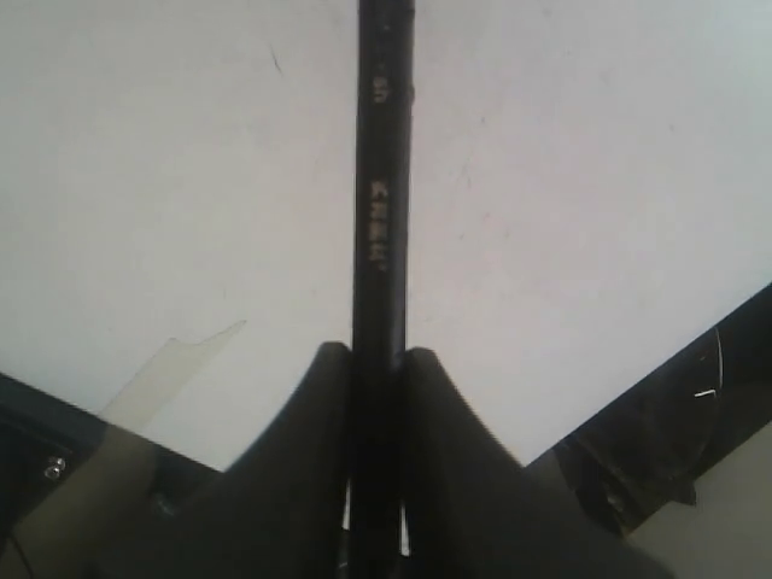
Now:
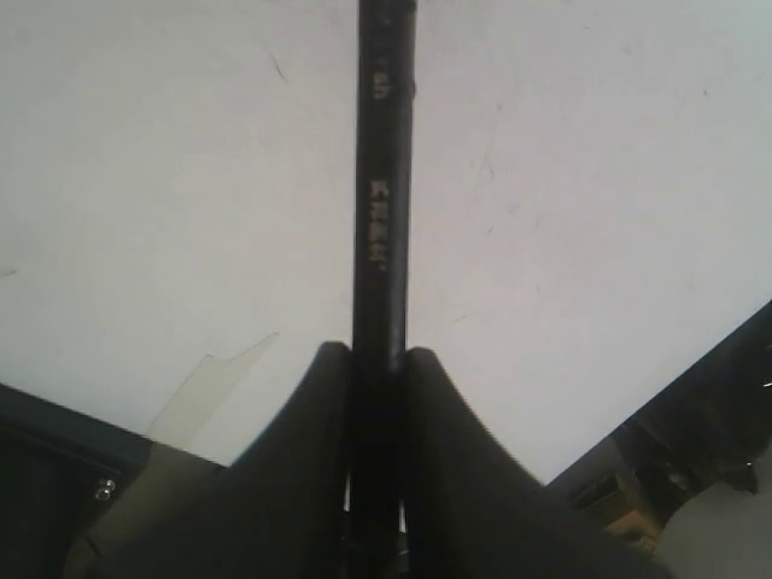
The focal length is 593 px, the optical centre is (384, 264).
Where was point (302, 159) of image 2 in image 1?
[288, 151]
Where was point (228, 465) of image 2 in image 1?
[182, 452]
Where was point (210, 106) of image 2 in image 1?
[203, 89]
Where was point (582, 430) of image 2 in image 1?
[531, 440]
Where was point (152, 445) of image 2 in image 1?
[107, 427]
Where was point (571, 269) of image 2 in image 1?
[535, 282]
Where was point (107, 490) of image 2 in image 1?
[57, 468]
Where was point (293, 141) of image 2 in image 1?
[281, 132]
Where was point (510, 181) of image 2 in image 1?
[486, 192]
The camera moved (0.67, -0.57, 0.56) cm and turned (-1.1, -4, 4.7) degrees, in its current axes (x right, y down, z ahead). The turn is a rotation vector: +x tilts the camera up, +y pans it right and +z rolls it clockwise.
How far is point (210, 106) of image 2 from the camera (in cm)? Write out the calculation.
Match in image 1: (203, 89)
Lens distortion: small
Corrected for the turn = (203, 89) rotated by (1.1, 4, -4.7) degrees = (233, 94)
Parallax in x = 233 - 210 = 23 px
Pixels from centre = 233 - 384 = -151 px
Depth = (focal length * move right - pixels from centre * move ahead) / parallax = (593 * 0.67 - (-151) * 0.56) / 23 = (397.31 - (-84.56)) / 23 = 481.87 / 23 = 21.0 cm
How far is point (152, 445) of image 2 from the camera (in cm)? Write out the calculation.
Match in image 1: (107, 427)
Lens distortion: small
Corrected for the turn = (107, 427) rotated by (1.1, 4, -4.7) degrees = (170, 430)
Parallax in x = 170 - 152 = 18 px
Pixels from centre = 170 - 384 = -214 px
Depth = (focal length * move right - pixels from centre * move ahead) / parallax = (593 * 0.67 - (-214) * 0.56) / 18 = (397.31 - (-119.84)) / 18 = 517.15 / 18 = 28.7 cm
